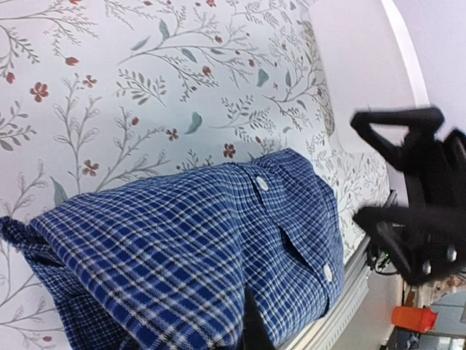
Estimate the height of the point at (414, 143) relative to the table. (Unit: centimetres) 17.6 cm
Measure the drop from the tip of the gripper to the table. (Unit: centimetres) 13.1 cm
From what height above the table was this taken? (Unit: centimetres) 20.9 cm
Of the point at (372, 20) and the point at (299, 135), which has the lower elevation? the point at (299, 135)
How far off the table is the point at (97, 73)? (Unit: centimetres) 0.0 cm
